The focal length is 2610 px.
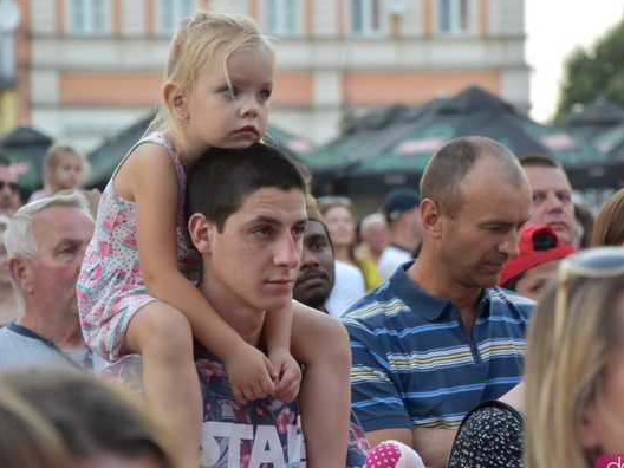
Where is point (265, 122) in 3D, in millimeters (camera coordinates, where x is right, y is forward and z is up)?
(-114, 6401, 273)

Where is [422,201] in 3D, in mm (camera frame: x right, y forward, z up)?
(356, 8424, 105)

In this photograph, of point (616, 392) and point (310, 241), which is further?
point (310, 241)

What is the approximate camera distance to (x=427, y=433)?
24.4 feet

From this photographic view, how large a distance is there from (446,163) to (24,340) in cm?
169

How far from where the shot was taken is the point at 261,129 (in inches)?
250

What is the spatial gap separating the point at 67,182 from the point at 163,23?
57.2m

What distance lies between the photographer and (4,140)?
28715mm

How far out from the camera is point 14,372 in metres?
3.01

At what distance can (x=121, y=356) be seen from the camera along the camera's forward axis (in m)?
6.17

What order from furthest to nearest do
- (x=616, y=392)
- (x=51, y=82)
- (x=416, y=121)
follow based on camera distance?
(x=51, y=82), (x=416, y=121), (x=616, y=392)

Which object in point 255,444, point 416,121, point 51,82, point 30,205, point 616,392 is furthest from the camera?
point 51,82

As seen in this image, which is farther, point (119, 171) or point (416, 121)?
point (416, 121)

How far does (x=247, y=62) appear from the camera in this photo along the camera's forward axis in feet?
21.1

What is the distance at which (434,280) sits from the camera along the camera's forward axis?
7.97m

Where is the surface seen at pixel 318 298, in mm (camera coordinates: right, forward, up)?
(26, 10516, -259)

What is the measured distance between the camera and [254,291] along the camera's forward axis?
6.01m

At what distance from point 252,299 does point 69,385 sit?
3.07 metres

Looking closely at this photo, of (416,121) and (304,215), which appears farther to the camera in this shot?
(416,121)

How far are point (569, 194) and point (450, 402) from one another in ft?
16.3

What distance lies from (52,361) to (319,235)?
215cm

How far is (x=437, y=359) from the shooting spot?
25.0 ft

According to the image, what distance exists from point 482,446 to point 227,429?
2.74 ft
